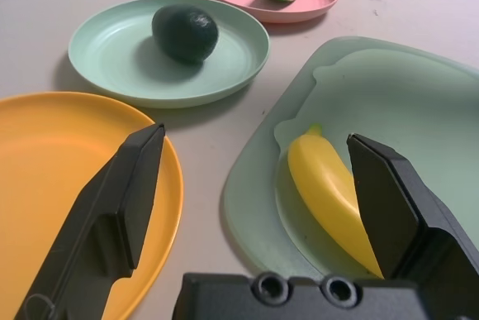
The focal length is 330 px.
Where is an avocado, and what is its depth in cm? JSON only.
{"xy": [184, 30], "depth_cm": 29.5}
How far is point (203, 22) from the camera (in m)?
0.297
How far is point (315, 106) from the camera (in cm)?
29.3
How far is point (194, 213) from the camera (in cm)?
21.4
